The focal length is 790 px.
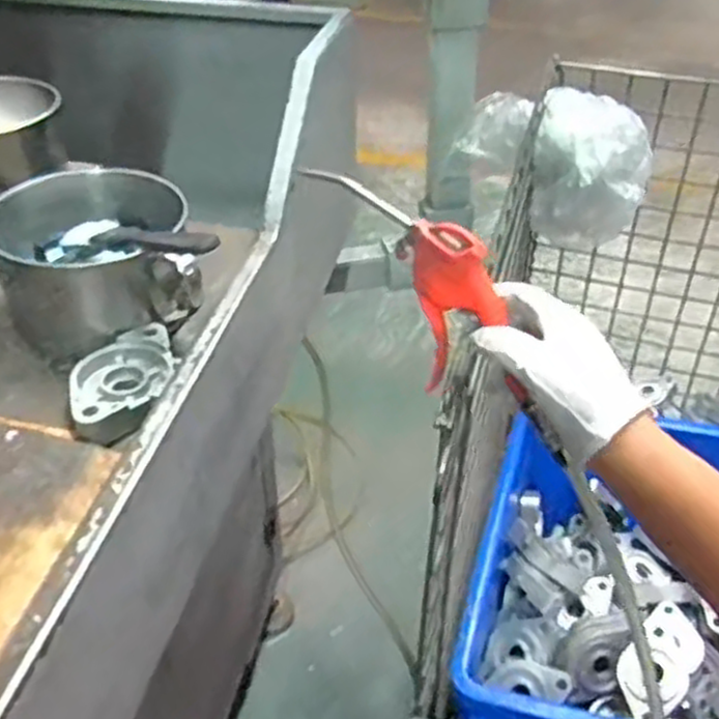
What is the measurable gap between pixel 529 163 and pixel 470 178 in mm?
112

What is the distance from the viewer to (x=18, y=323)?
58.5 cm

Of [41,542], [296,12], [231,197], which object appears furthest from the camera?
[231,197]

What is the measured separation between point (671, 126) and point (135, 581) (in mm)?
961

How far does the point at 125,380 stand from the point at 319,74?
0.35m

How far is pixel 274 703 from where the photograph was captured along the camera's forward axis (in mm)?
1269

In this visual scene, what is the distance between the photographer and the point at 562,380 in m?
0.46

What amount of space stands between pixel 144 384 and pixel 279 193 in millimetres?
210

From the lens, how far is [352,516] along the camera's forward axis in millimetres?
1584

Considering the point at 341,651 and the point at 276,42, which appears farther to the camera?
the point at 341,651

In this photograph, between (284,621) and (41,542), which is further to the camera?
(284,621)

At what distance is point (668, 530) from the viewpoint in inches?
17.88

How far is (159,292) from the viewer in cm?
57.5

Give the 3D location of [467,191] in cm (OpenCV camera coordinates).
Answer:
(14.1, -22.0, 101.1)

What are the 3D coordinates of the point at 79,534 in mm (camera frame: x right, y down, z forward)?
(-145, 90, 423)

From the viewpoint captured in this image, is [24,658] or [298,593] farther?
[298,593]

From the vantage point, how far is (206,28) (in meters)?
0.85

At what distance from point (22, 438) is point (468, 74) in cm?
66.5

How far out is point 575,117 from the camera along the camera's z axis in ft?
2.91

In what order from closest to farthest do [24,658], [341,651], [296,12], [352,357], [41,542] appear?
[24,658] < [41,542] < [296,12] < [341,651] < [352,357]

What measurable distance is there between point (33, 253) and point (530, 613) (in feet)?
2.00

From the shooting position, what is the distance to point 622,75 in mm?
1063

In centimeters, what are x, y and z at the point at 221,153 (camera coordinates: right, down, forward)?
(-16.4, -24.6, 93.5)
